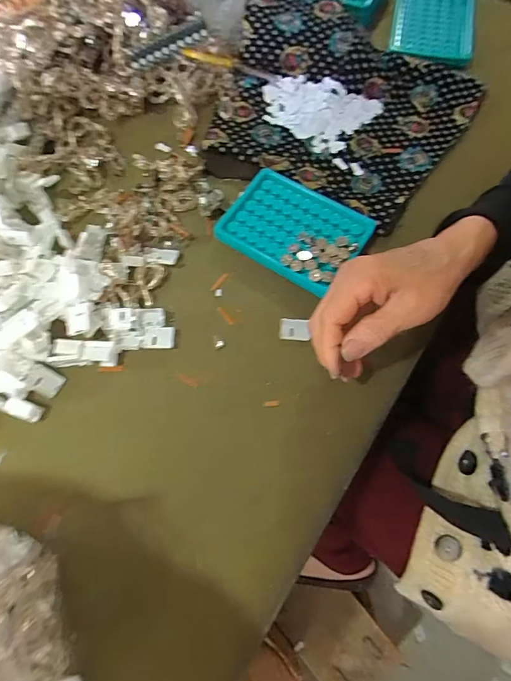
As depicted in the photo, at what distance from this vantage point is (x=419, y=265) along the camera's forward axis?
274 mm

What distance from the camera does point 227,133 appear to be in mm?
452

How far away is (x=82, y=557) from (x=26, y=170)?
38.3cm

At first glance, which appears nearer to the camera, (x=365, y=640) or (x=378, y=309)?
(x=378, y=309)

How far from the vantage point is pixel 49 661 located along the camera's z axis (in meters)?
0.242

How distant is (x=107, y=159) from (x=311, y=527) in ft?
1.380

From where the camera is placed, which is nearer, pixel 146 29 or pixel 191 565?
pixel 191 565

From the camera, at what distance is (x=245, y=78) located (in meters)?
0.472

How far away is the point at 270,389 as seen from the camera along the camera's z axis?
354 mm

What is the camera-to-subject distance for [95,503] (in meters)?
0.322

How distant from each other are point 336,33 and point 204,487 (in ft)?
1.679

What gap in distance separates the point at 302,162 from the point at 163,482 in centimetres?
35.4

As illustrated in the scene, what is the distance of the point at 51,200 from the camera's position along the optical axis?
1.408 feet

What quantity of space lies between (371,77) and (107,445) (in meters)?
0.493

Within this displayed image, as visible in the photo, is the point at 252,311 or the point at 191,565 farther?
the point at 252,311

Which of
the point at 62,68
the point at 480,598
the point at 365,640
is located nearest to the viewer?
the point at 480,598

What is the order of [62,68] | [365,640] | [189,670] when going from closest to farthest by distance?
1. [189,670]
2. [62,68]
3. [365,640]

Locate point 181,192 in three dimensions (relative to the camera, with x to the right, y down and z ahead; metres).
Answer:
(-0.080, -0.159, 0.423)

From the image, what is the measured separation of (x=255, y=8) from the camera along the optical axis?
464 mm

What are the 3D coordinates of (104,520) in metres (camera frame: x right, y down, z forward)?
(-0.119, 0.142, 0.317)

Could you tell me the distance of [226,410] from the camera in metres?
0.346

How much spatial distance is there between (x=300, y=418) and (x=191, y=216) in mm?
238

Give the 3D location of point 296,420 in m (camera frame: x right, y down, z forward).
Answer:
(0.034, 0.068, 0.345)
